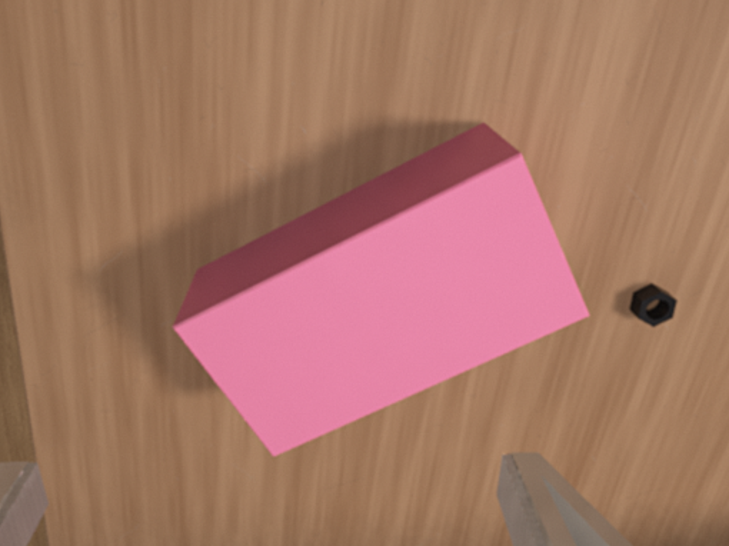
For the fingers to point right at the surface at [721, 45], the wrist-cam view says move up.
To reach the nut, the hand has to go right.
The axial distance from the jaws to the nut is 5.7 in.
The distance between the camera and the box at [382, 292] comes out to 7.9 in.
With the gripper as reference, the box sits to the right.
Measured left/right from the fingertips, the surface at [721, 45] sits 6.4 in right.
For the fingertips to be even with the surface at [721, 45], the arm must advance 5.9 in.
